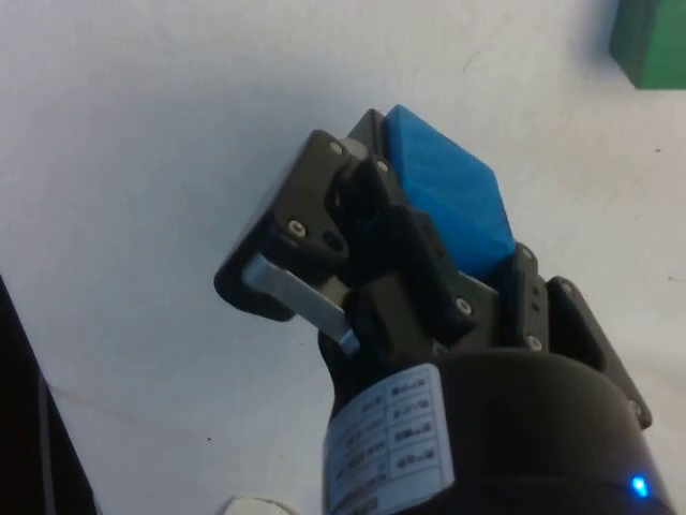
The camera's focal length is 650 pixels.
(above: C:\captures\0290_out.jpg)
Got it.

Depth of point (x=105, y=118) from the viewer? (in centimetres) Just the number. 38.3
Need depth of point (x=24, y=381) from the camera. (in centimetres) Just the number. 52.9
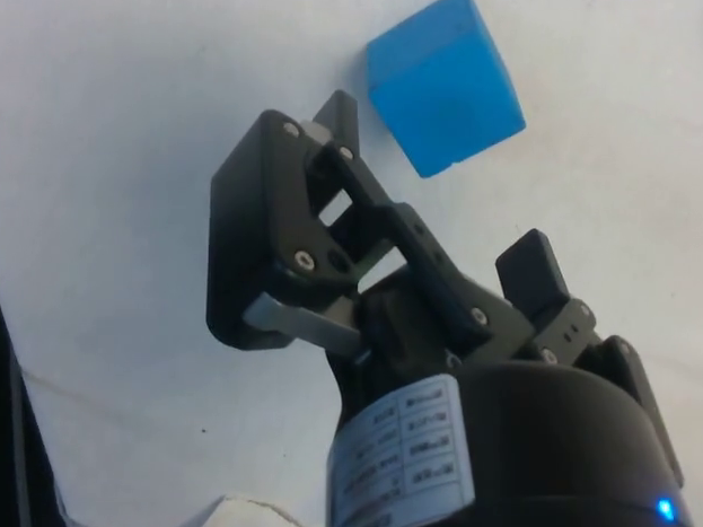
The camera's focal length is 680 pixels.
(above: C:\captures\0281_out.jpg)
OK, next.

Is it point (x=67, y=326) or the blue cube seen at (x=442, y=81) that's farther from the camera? point (x=67, y=326)
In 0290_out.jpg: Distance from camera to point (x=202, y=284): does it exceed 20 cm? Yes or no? yes
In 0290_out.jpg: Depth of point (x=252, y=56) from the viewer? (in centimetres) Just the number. 35.7
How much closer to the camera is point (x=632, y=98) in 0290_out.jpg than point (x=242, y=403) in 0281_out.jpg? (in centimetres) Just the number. 12.5
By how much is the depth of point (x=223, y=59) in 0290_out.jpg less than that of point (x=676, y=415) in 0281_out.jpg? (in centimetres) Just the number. 11.9
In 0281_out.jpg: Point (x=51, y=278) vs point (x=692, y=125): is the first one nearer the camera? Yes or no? no
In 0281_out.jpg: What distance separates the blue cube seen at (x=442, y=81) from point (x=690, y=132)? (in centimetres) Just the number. 14.7
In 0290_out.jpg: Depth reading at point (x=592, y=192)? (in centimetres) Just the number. 40.2
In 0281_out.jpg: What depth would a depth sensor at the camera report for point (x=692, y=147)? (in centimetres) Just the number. 34.8
